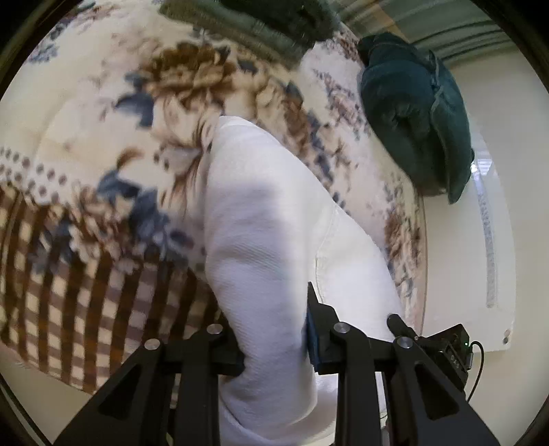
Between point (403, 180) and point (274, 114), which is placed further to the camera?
point (403, 180)

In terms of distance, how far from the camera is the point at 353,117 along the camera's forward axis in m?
0.485

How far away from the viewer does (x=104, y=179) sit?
157 millimetres

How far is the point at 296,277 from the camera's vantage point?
3.67 inches

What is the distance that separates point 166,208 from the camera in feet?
0.657

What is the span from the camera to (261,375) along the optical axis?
7.1 cm

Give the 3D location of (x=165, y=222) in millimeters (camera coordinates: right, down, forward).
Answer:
(-111, -12, 198)

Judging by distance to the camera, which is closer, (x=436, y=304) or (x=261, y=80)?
(x=261, y=80)

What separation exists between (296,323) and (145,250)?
0.168 meters

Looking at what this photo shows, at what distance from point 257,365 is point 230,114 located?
0.297 metres

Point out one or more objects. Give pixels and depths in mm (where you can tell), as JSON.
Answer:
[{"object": "white pants", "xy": [268, 219], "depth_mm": 95}, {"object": "white wall", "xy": [527, 188]}]

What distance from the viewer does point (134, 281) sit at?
169 millimetres

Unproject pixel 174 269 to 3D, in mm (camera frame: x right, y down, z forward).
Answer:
(-101, 37, 197)

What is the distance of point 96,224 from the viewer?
149mm

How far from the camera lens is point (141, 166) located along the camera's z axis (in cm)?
18.4

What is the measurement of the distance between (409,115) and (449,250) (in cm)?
66.6

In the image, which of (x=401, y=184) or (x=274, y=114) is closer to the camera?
(x=274, y=114)

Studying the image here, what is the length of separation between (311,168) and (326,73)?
0.363 meters
